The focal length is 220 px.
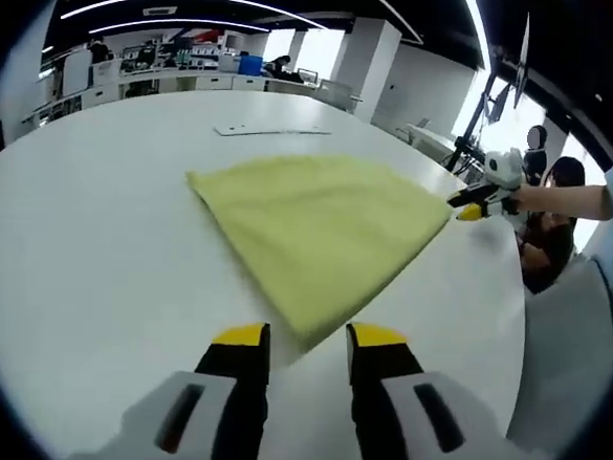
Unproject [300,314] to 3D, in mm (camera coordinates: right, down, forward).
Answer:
(-4, 58, 143)

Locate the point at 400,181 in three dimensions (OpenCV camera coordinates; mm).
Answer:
(177, -91, 383)

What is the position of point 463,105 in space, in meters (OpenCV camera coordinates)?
(3.250, -2.585, 3.154)

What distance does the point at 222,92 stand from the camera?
2.349ft

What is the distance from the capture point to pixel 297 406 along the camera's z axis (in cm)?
9.6

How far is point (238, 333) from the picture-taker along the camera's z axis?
9.5 centimetres

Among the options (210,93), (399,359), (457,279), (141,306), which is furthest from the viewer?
(210,93)

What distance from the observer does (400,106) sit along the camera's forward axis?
4.080 m

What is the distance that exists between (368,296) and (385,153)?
47.0 cm

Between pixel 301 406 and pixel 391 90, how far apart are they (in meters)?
5.495

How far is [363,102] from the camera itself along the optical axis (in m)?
3.686

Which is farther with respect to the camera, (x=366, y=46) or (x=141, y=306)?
(x=366, y=46)

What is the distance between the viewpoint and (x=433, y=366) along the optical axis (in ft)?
0.425

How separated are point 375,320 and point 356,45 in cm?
480.5

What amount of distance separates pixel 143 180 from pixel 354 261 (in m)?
0.252

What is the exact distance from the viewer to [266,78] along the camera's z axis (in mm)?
2035

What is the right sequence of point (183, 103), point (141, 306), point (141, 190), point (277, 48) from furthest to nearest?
point (277, 48), point (183, 103), point (141, 190), point (141, 306)

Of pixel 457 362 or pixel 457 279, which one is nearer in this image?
pixel 457 362

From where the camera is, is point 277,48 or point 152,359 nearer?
point 152,359

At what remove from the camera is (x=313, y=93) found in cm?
258.9

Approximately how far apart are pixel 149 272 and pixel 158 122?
401 millimetres

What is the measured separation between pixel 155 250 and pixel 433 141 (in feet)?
7.742

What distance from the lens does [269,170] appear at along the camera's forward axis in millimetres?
280
